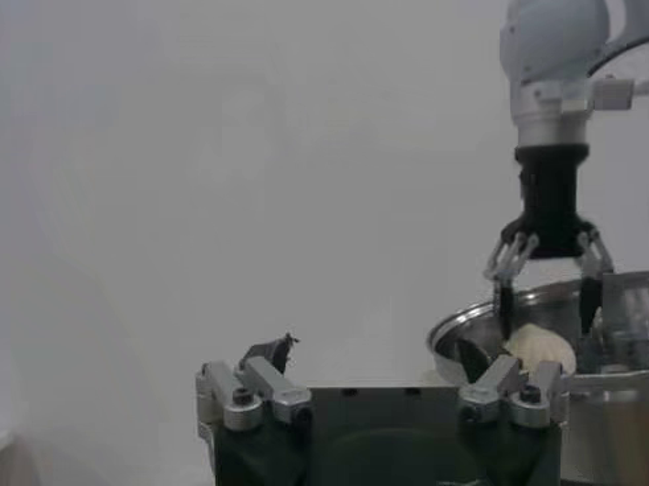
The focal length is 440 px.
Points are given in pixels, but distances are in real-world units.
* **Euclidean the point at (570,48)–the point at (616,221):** 48 centimeters.
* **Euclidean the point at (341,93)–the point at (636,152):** 50 centimeters.
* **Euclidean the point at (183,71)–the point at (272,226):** 27 centimeters.
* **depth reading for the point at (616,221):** 69 centimeters.
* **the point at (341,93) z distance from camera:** 68 centimeters.
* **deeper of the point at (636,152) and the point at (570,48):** The point at (636,152).
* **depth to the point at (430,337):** 41 centimeters.
